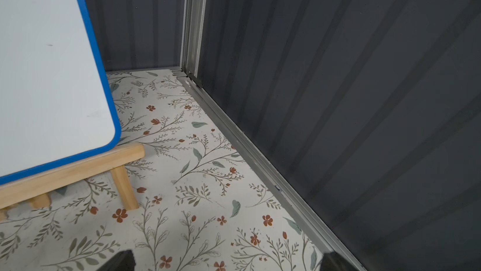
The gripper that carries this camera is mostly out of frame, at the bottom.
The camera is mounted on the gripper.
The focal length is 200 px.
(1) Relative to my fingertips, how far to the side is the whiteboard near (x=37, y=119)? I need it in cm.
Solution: About 15.8cm left, I think.
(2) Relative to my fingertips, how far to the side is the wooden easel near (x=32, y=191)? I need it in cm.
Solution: About 16.1cm left, I think.
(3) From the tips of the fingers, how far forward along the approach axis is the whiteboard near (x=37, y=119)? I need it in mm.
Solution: Looks like 90mm.
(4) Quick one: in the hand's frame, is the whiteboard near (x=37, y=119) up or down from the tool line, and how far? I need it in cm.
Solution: It's 3.6cm up.
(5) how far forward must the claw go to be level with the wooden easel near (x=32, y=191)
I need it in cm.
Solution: 6.5cm or so.
